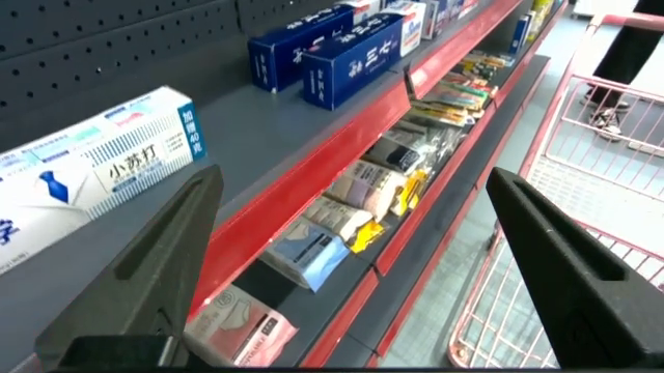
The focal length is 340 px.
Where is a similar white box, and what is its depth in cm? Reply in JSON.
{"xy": [99, 161], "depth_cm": 24.1}
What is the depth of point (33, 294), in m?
0.21
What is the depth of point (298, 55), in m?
0.40
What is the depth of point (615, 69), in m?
1.86
